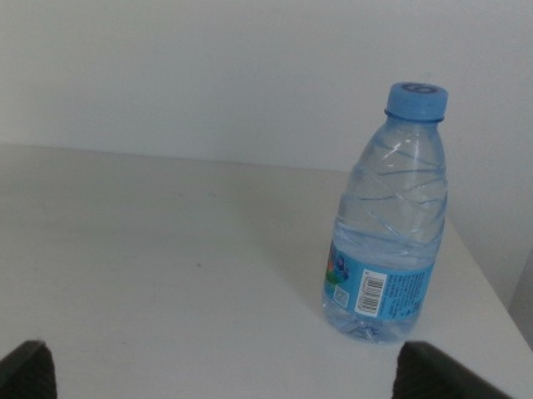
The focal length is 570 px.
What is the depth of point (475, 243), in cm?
69.7
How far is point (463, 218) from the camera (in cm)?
68.0
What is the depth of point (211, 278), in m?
0.442
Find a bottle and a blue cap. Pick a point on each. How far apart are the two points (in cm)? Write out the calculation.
Bottle: pixel (389, 220), depth ≈ 34.6 cm
Blue cap: pixel (417, 100), depth ≈ 31.5 cm
Offset in the image plane ≈ 6.7 cm
Depth offset = 34.6 - 31.5 = 3.1 cm
Distance = √(offset in the image plane² + depth offset²) = √(6.7² + 3.1²) = 7.4 cm
